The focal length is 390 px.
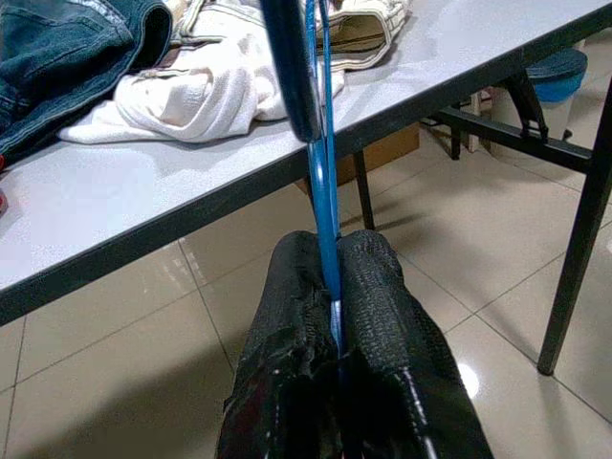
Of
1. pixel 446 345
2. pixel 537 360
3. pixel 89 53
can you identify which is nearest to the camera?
pixel 446 345

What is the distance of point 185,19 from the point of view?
0.984 ft

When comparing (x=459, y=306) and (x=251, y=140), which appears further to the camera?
(x=459, y=306)

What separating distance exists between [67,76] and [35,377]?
3.636 feet

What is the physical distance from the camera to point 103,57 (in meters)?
0.309

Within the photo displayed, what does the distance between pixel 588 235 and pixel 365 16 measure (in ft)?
1.699

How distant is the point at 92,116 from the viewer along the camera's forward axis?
0.889 feet

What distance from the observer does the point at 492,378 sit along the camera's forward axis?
807 millimetres

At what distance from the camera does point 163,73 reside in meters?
0.288

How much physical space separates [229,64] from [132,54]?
13.9cm

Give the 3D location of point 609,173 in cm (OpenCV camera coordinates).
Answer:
(40.3, -6.7, 51.0)

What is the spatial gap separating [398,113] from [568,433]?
80.2 centimetres

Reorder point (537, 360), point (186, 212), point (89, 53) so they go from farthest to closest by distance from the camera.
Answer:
point (537, 360) → point (89, 53) → point (186, 212)

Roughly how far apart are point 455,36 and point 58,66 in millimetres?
294

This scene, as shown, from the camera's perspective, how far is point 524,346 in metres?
0.842

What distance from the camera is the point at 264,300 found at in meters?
0.070

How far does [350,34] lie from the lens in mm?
272

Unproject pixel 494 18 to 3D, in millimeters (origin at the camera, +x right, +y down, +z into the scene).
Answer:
(139, -151, 284)

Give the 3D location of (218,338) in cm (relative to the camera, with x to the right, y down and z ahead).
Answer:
(-23.9, 31.0, 104.6)

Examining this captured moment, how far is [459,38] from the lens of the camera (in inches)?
10.51

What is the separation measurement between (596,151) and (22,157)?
0.638 m

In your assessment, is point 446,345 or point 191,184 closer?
point 446,345

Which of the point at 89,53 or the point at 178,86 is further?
the point at 89,53
